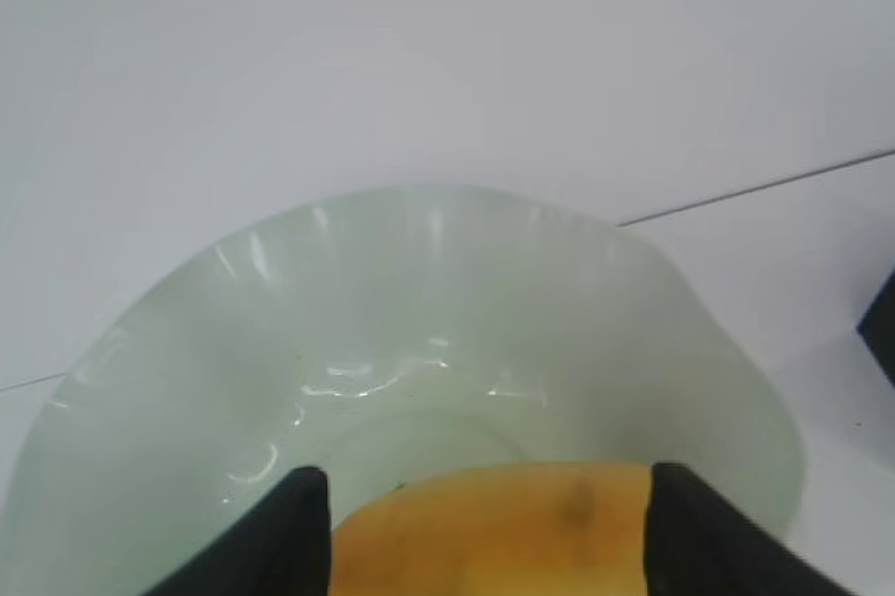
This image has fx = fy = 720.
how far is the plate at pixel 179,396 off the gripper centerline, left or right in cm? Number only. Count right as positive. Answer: -9.6
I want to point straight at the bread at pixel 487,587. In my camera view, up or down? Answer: down
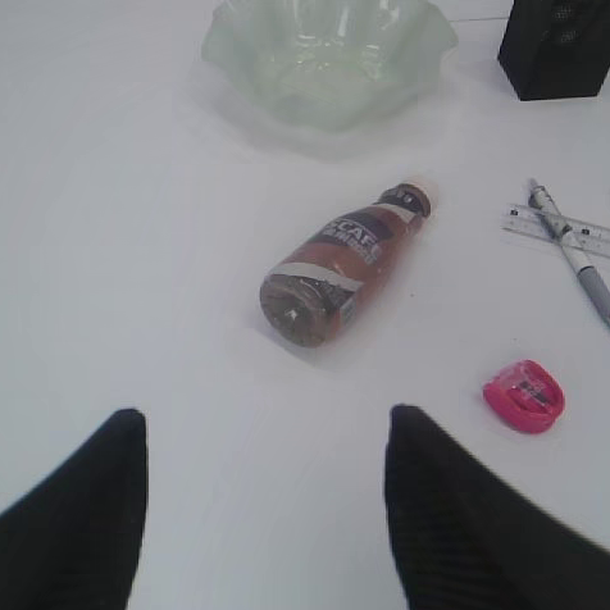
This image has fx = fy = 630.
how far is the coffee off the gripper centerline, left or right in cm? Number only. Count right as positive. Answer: +5.0
